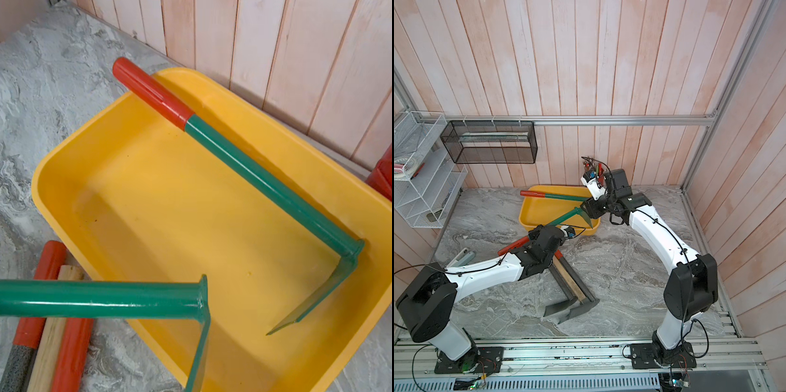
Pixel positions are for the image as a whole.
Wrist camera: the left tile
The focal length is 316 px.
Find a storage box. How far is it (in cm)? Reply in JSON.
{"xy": [151, 208], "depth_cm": 40.8}
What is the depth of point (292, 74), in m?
0.428
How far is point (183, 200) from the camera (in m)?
0.410
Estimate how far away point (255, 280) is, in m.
0.359
